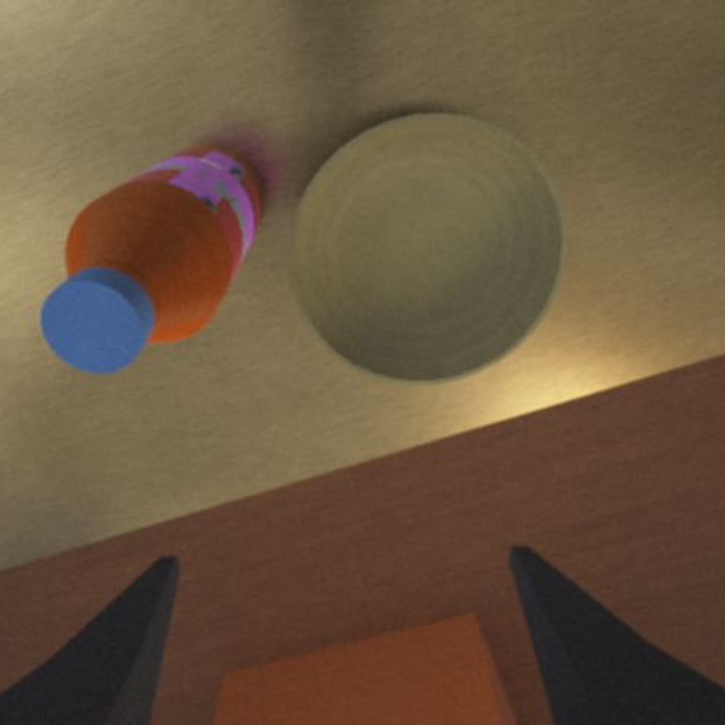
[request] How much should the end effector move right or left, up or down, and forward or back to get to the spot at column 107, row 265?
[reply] left: 0.073 metres, up: 0.039 metres and forward: 0.086 metres
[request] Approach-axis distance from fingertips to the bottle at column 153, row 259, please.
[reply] 0.094 metres
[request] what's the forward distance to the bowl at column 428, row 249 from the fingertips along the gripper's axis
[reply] 0.240 metres
